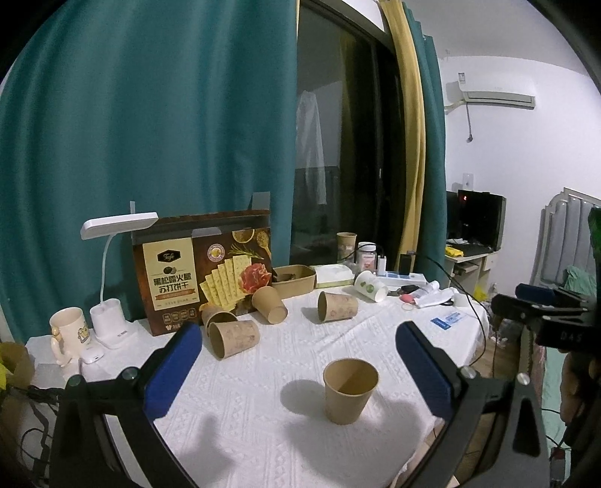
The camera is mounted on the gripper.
Query: What's farther from the viewpoint: pixel [191, 371] or pixel [374, 139]?
Result: That's pixel [374, 139].
Query: What's the depth to pixel [142, 281], in m?
Result: 0.404m or so.
Query: What distance is there between pixel [191, 371] and pixel [202, 252], in m?
Result: It's about 0.249m.
Query: Give the 3D distance separating pixel [142, 281] and pixel [374, 139]. I need it in m.
Result: Around 1.317m.
Query: Report the depth value at pixel [379, 180]. I need it in m.
Result: About 1.211m.
Query: What depth does the camera see pixel [212, 148] at, in m?
Result: Roughly 0.551m.
Query: Would you say pixel [202, 252] sits under 0.2m away from the camera?
Result: Nope.
Query: Measure pixel [379, 180] to pixel [363, 325], straight line. I need it in m.
Result: Around 0.962m.
